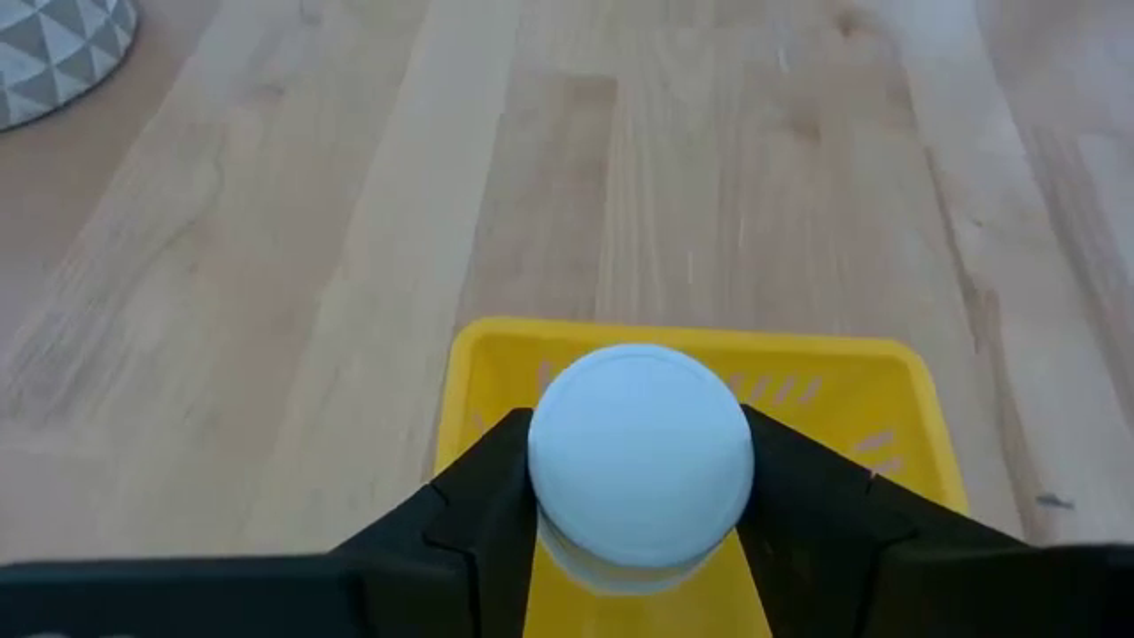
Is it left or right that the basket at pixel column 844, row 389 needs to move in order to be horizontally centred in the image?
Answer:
left
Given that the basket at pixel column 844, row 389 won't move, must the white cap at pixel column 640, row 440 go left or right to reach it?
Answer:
right
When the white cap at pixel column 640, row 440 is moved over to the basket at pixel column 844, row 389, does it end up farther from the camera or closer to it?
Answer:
farther
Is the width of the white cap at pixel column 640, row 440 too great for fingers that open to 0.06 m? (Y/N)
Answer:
N
